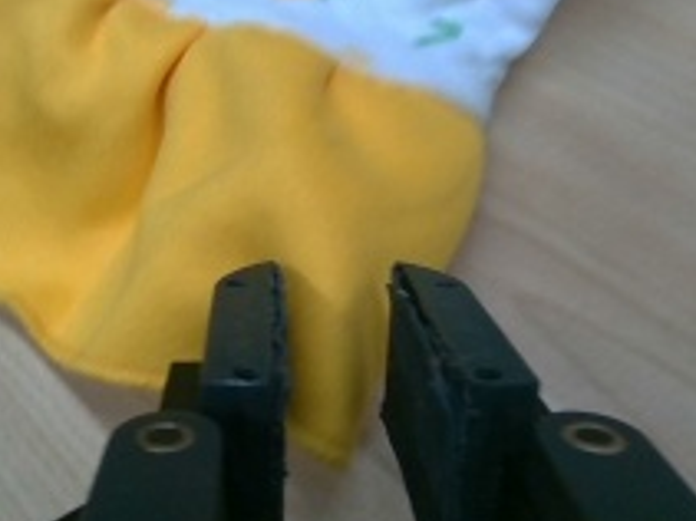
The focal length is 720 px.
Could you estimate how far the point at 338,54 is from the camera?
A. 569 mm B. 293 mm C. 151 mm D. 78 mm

C

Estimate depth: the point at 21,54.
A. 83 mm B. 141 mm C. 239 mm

B

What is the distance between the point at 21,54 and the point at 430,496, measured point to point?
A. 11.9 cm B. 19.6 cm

A

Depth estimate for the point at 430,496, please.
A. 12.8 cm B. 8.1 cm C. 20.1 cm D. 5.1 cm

B

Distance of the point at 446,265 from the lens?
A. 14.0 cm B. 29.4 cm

A

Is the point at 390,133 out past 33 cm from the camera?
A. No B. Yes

A

